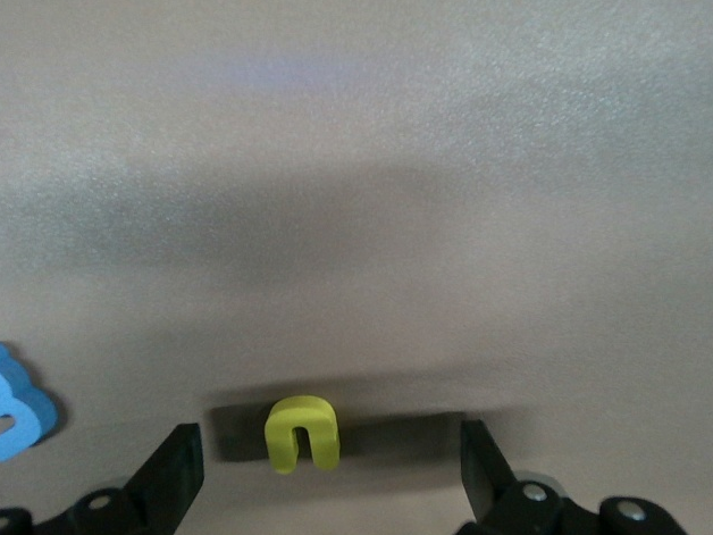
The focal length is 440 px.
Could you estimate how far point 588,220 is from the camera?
0.432 feet

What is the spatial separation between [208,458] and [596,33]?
0.596ft

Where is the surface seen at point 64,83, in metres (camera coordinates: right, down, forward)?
(-0.085, -0.054, 0.128)

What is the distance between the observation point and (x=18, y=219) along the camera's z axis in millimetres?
138

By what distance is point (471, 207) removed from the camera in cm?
13.2

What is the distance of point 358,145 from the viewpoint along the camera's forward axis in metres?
0.129

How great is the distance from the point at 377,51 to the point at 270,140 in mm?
40

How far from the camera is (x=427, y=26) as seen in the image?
12.1 centimetres

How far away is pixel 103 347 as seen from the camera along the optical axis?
0.482 ft

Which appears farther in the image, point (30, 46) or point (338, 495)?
point (338, 495)

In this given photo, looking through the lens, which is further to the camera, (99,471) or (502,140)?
(99,471)

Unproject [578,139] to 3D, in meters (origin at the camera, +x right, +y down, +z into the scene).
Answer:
(0.065, -0.037, 0.127)

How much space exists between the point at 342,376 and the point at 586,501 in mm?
99

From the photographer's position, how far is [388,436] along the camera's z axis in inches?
5.94

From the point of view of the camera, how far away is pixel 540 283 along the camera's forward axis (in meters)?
0.137

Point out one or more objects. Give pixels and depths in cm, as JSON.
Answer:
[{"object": "small yellow lowercase letter", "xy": [302, 414], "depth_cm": 14.1}]

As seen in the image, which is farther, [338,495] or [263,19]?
[338,495]

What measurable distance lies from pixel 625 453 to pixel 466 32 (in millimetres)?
147
